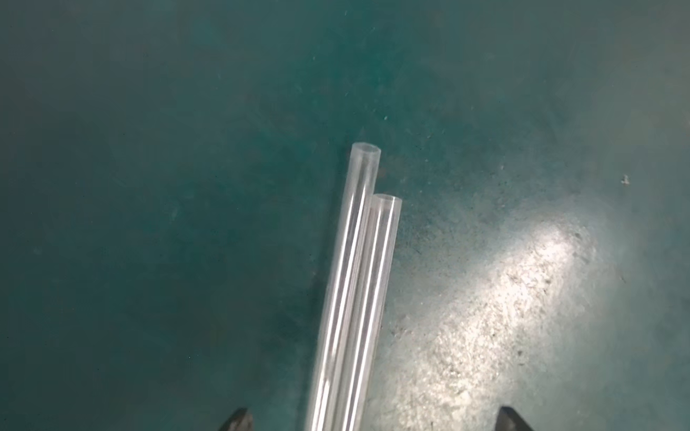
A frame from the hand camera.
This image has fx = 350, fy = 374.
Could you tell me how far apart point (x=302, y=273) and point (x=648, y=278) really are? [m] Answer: 0.202 m
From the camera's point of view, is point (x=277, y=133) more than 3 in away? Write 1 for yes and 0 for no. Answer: 1
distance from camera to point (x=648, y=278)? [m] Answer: 0.194 m
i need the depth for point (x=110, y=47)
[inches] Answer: 7.4 in
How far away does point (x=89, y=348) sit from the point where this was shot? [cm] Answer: 17.2 cm
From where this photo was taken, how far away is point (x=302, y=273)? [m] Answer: 0.182 m
